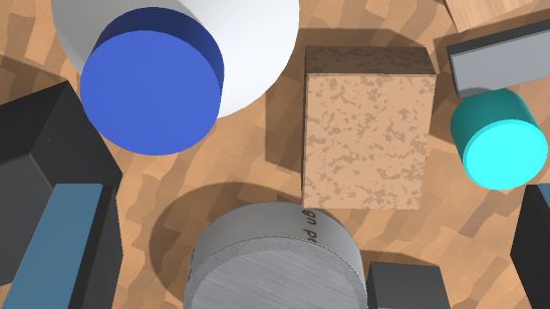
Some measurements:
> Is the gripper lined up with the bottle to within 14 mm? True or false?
False.
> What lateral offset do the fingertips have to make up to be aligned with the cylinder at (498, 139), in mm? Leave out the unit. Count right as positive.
86
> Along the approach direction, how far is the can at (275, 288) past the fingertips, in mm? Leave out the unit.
151
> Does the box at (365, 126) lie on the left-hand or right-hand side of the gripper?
right
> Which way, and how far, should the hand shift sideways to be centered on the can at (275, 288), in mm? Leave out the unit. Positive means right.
-2
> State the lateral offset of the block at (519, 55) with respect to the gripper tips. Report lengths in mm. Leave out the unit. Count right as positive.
95
